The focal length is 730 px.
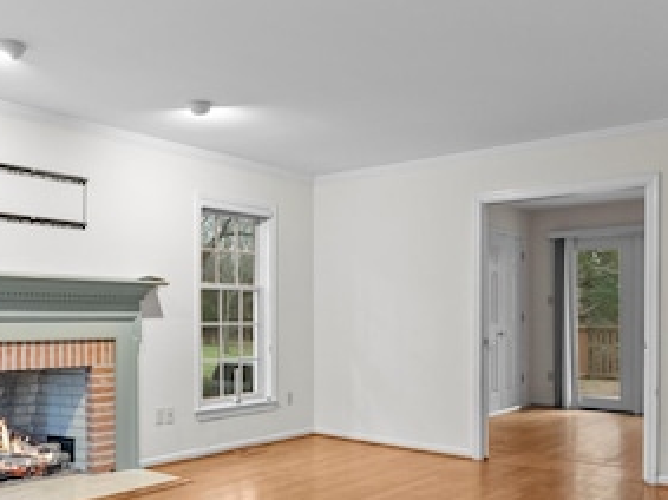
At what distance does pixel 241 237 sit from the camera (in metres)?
6.53

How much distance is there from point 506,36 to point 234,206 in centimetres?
308

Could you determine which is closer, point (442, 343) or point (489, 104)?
point (489, 104)

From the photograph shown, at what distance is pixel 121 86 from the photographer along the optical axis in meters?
4.36

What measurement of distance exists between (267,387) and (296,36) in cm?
365

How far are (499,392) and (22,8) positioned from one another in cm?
709

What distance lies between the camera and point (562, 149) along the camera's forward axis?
227 inches

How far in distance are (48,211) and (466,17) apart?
294 cm

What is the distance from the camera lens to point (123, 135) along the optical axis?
5374mm

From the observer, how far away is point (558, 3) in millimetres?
3415

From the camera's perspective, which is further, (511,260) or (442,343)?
(511,260)

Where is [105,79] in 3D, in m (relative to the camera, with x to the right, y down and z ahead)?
(-1.32, -0.96, 4.23)

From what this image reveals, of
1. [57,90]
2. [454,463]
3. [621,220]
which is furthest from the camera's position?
[621,220]

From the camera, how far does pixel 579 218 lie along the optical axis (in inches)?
368

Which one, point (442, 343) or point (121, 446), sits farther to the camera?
point (442, 343)

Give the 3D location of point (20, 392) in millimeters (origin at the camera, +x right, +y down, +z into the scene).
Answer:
(-2354, 1067, 5171)

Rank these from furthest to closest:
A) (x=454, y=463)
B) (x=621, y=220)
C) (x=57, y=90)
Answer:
(x=621, y=220) > (x=454, y=463) > (x=57, y=90)

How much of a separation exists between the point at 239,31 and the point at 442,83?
1374 mm

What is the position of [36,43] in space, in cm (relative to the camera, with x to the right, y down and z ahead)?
(-150, -102, 368)

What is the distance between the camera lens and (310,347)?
6.99 metres

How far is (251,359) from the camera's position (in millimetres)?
6491

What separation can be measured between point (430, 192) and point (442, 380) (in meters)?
1.62

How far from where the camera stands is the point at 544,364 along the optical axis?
9.49m
